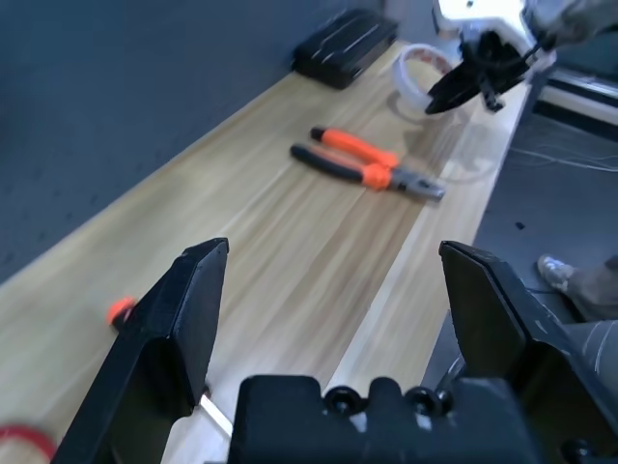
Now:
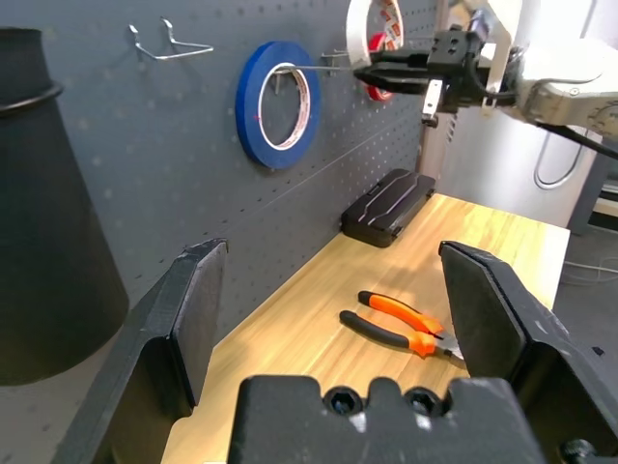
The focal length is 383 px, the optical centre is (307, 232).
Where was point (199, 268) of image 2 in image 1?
on the gripper
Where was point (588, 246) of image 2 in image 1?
[527, 132]
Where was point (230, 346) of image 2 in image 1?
[166, 177]
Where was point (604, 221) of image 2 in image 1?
[546, 110]
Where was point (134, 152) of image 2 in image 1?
out of view
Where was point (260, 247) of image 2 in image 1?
[198, 62]
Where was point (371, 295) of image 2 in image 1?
[323, 132]
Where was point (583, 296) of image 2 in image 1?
[516, 178]
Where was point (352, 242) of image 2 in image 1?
[306, 81]
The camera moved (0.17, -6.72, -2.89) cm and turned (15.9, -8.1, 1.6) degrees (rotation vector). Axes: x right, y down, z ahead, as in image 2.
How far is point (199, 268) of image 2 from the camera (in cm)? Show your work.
Match in image 1: it moves with the camera, so can't triangulate
Estimated depth ≈ 10.2 cm
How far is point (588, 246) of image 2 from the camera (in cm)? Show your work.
Match in image 1: (527, 132)
Lens distortion: small
Without the rotation = (527, 132) rotated by (-15.9, 8.1, -1.6) degrees = (594, 229)
Disparity in y = 229 − 246 = -17 px
Pixels from centre = 229 − 232 = -3 px
Depth = (focal length × move down − pixels from centre × move ahead) / disparity = (383 × (-6.72) − (-3) × (-2.89)) / (-17) = (-2573.76 − 8.67) / (-17) = -2582.43 / (-17) = 151.9 cm
